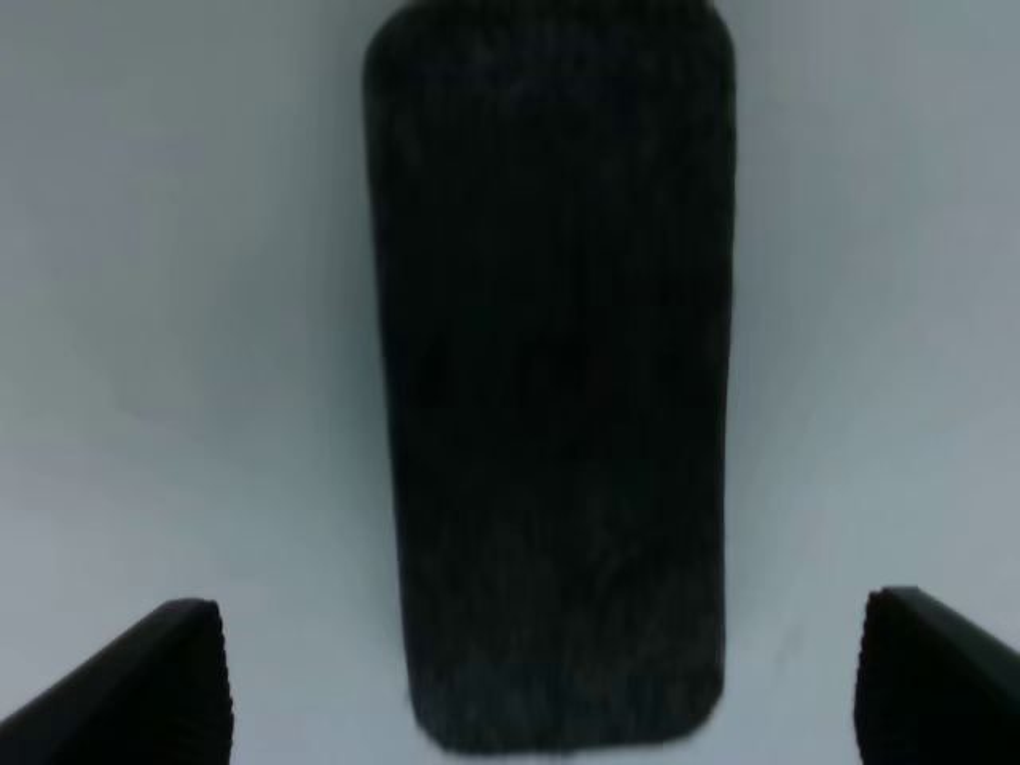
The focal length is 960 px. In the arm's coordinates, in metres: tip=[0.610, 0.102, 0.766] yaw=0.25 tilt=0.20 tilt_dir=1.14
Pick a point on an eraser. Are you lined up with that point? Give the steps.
Eraser: at (550, 367)
Where the gripper would land: (517, 539)
Offset right in the image ≈ 0.005 m
Offset up in the image ≈ 0.028 m
Image right, in the arm's axes = (cos(yaw), sin(yaw)) = (cos(0.25), sin(0.25)) = (0.969, 0.247)
Image up, in the arm's axes = (-sin(yaw), cos(yaw)) = (-0.247, 0.969)
Move = offset right * image right + offset up * image up = 0.005 * (0.969, 0.247) + 0.028 * (-0.247, 0.969) = (-0.002, 0.028) m
Target = tip + move = (0.610, 0.102) + (-0.002, 0.028) = (0.608, 0.130) m
Distance to move = sqrt((-0.002)^2 + 0.028^2) = 0.028 m
Lined up (within 0.02 m)? 0.028 >= 0.02, so no
